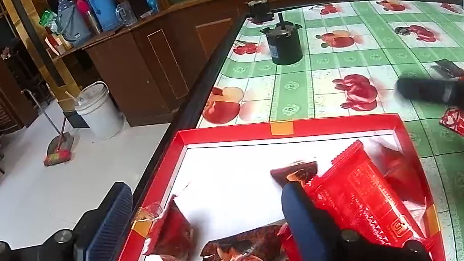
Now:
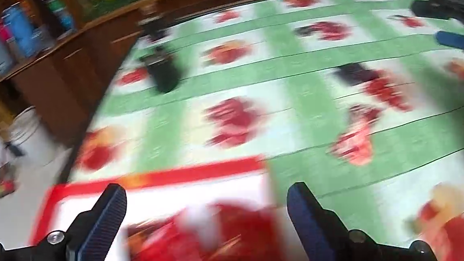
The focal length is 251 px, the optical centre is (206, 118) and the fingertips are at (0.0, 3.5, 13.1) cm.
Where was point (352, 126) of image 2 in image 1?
[451, 108]
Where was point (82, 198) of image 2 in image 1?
[217, 143]
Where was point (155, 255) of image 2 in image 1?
[327, 184]
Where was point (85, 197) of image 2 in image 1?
[221, 141]
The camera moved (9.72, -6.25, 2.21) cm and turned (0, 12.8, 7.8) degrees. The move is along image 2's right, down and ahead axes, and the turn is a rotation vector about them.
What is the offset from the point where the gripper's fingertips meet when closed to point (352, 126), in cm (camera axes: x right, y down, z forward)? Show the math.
Same point in image 1: (451, 108)
Lens distortion: too large to triangulate
Estimated depth ≈ 24.8 cm
Right of the camera ≈ 16.4 cm
Down from the camera ≈ 0.9 cm
From the fingertips = (right, down, depth) − fingertips = (16.4, 0.9, 24.8) − (0.0, 3.5, 13.1) = (16.4, -2.6, 11.7) cm
Between the fingers? no
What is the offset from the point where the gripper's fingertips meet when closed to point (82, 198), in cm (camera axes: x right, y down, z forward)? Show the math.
Same point in image 1: (217, 143)
Lens distortion: too large to triangulate
Estimated depth ≈ 27.2 cm
Right of the camera ≈ -15.3 cm
Down from the camera ≈ 9.9 cm
From the fingertips = (right, down, depth) − fingertips = (-15.3, 9.9, 27.2) − (0.0, 3.5, 13.1) = (-15.3, 6.4, 14.1) cm
Between the fingers? no
